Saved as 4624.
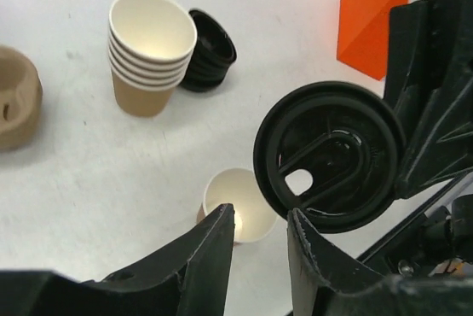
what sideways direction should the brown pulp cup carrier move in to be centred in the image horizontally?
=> right
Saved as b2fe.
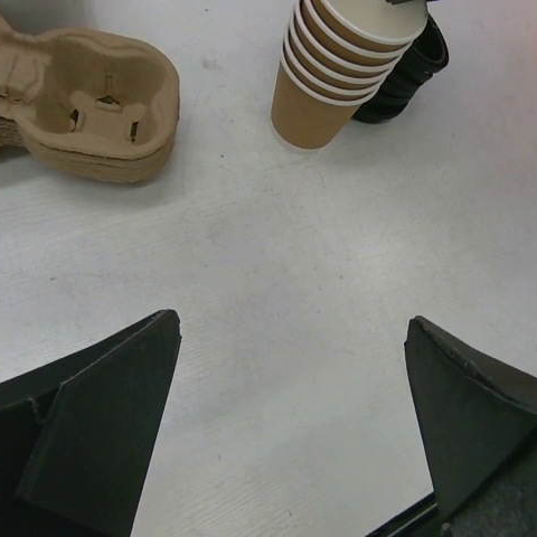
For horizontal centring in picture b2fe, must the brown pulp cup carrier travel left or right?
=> right
